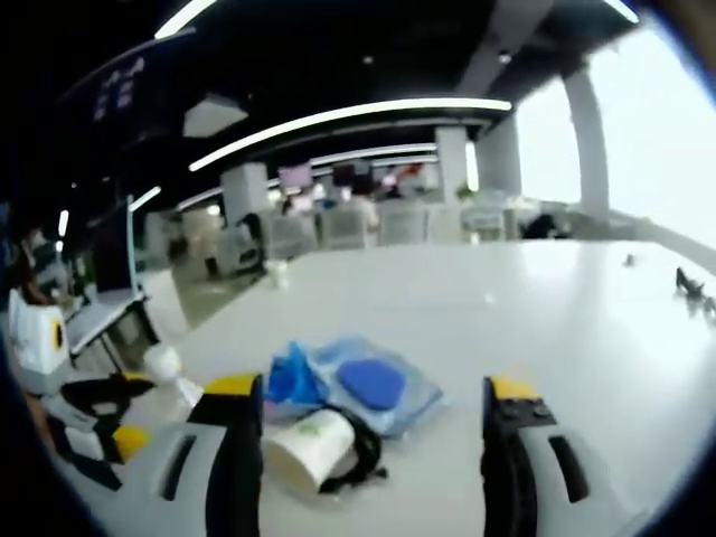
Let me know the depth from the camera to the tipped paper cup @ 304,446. approximately 15.5 centimetres
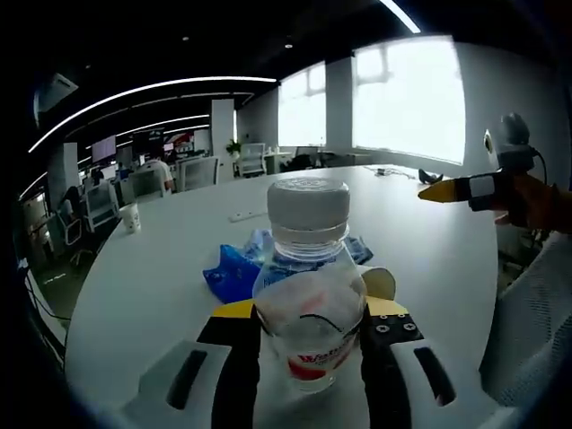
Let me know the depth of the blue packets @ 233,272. approximately 26.4 centimetres
